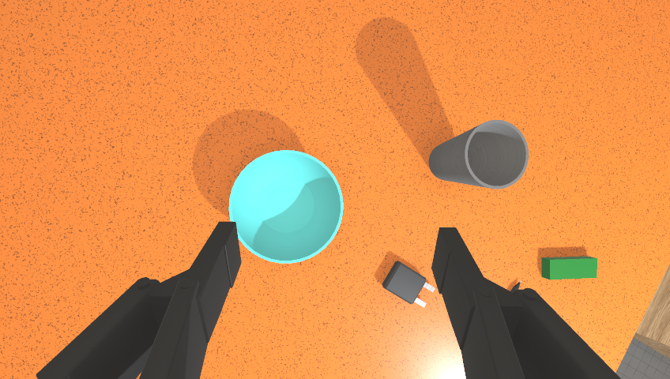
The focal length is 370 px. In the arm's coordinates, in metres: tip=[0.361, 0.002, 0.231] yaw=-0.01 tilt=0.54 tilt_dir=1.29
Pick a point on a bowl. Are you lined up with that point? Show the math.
Bowl: at (286, 206)
Going straight down, the gripper lands at: (301, 209)
Error right in the picture ≈ -0.017 m
Error up in the picture ≈ 0.003 m
Picture right, in the arm's axes = (cos(yaw), sin(yaw)) = (cos(-0.01), sin(-0.01)) = (1.000, -0.010)
Picture up, in the arm's axes = (-sin(yaw), cos(yaw)) = (0.010, 1.000)
Move = error right × picture right + error up × picture up = -0.017 × (1.000, -0.010) + 0.003 × (0.010, 1.000) = (-0.017, 0.003) m
Target = tip + move = (0.361, 0.002) + (-0.017, 0.003) = (0.344, 0.005) m
Length of the move = √((-0.017)² + 0.003²) = 0.017 m
Lined up (within 0.02 m)? 0.017 < 0.02, so yes
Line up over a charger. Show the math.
Charger: at (406, 283)
Going straight down, the gripper lands at: (301, 209)
Error right in the picture ≈ 0.131 m
Error up in the picture ≈ -0.089 m
Picture right, in the arm's axes = (cos(yaw), sin(yaw)) = (cos(-0.01), sin(-0.01)) = (1.000, -0.010)
Picture up, in the arm's axes = (-sin(yaw), cos(yaw)) = (0.010, 1.000)
Move = error right × picture right + error up × picture up = 0.131 × (1.000, -0.010) + (-0.089) × (0.010, 1.000) = (0.130, -0.090) m
Target = tip + move = (0.361, 0.002) + (0.130, -0.090) = (0.491, -0.088) m
Length of the move = √(0.130² + (-0.090)²) = 0.158 m
Lined up before moving (within 0.02 m)? 0.158 ≥ 0.02, so no
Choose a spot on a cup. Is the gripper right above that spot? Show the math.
Cup: at (486, 156)
Going straight down, the gripper lands at: (301, 209)
Error right in the picture ≈ 0.211 m
Error up in the picture ≈ 0.068 m
Picture right, in the arm's axes = (cos(yaw), sin(yaw)) = (cos(-0.01), sin(-0.01)) = (1.000, -0.010)
Picture up, in the arm's axes = (-sin(yaw), cos(yaw)) = (0.010, 1.000)
Move = error right × picture right + error up × picture up = 0.211 × (1.000, -0.010) + 0.068 × (0.010, 1.000) = (0.212, 0.066) m
Target = tip + move = (0.361, 0.002) + (0.212, 0.066) = (0.573, 0.068) m
Length of the move = √(0.212² + 0.066²) = 0.222 m
Lined up (within 0.02 m)? 0.222 ≥ 0.02, so no
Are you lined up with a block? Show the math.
Block: at (569, 268)
Going straight down, the gripper lands at: (301, 209)
Error right in the picture ≈ 0.356 m
Error up in the picture ≈ -0.070 m
Picture right, in the arm's axes = (cos(yaw), sin(yaw)) = (cos(-0.01), sin(-0.01)) = (1.000, -0.010)
Picture up, in the arm's axes = (-sin(yaw), cos(yaw)) = (0.010, 1.000)
Move = error right × picture right + error up × picture up = 0.356 × (1.000, -0.010) + (-0.070) × (0.010, 1.000) = (0.355, -0.074) m
Target = tip + move = (0.361, 0.002) + (0.355, -0.074) = (0.716, -0.072) m
Length of the move = √(0.355² + (-0.074)²) = 0.363 m
Lined up (within 0.02 m)? 0.363 ≥ 0.02, so no
